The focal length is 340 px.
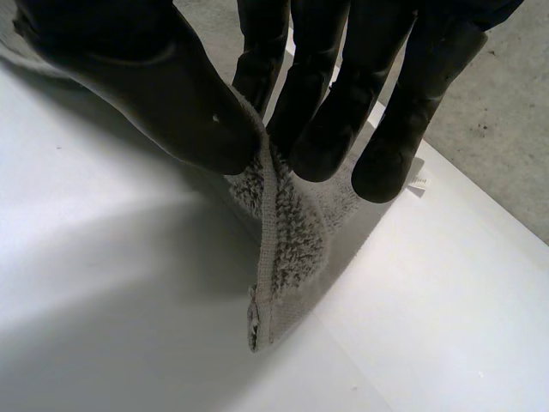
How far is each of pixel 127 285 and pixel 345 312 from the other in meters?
0.106

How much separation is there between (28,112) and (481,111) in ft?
2.045

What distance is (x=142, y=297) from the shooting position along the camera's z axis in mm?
122

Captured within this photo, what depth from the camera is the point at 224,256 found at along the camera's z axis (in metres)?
0.151

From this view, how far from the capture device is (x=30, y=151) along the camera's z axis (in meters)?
0.139

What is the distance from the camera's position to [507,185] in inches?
21.82

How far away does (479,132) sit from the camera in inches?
22.26

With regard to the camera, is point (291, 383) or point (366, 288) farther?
point (366, 288)

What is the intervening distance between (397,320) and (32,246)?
0.178 meters

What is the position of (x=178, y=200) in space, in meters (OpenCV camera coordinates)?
(-0.044, -0.001, 0.160)

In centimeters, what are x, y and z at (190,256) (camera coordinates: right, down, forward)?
(-3.4, 2.2, 14.3)

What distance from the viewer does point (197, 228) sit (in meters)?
0.154

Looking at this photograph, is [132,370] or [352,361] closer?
[132,370]

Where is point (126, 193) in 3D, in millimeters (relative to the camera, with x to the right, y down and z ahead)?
(-64, -4, 149)

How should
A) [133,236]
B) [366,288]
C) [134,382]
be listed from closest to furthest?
[134,382] → [133,236] → [366,288]

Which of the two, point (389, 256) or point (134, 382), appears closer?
point (134, 382)

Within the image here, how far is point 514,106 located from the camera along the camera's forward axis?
1.738 ft

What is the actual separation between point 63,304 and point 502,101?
644 mm

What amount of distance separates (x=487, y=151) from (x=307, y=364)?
1.867 ft

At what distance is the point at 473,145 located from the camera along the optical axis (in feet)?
1.880

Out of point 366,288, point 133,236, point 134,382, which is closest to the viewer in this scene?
point 134,382

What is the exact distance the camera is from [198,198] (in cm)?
16.5

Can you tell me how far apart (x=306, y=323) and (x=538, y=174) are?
56.0cm
